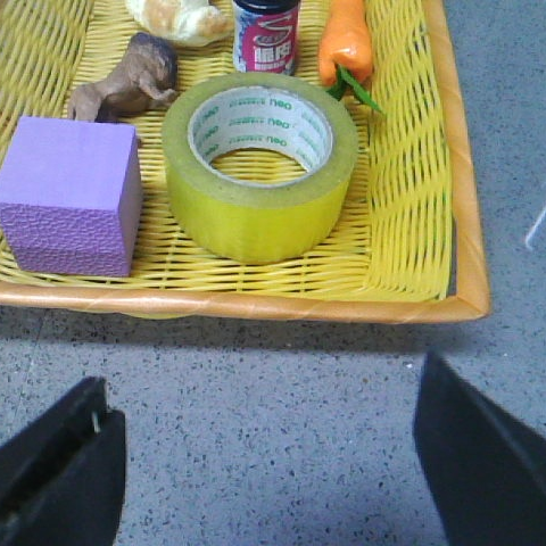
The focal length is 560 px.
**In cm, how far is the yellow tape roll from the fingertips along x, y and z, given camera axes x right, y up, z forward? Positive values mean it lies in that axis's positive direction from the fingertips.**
[-0.4, 5.1, 17.5]

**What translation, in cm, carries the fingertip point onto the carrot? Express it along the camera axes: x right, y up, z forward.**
[5.9, 17.8, 26.8]

